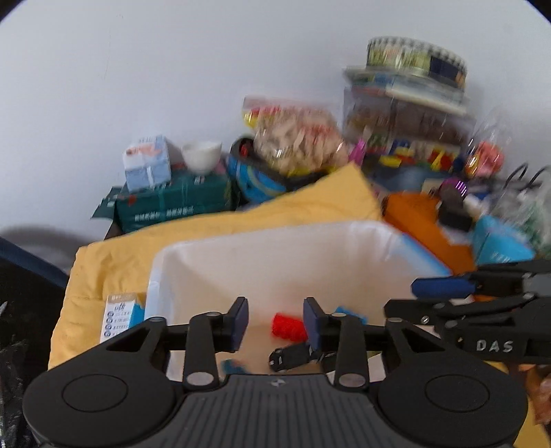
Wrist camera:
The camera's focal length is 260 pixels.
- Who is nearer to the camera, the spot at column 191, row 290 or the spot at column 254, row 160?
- Pretty sure it's the spot at column 191, row 290.
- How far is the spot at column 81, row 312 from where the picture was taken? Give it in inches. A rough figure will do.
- Roughly 11 inches from the viewpoint.
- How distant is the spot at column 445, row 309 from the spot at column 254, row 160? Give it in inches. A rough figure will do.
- Roughly 20 inches.
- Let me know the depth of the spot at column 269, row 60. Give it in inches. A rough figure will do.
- I'd say 22 inches.
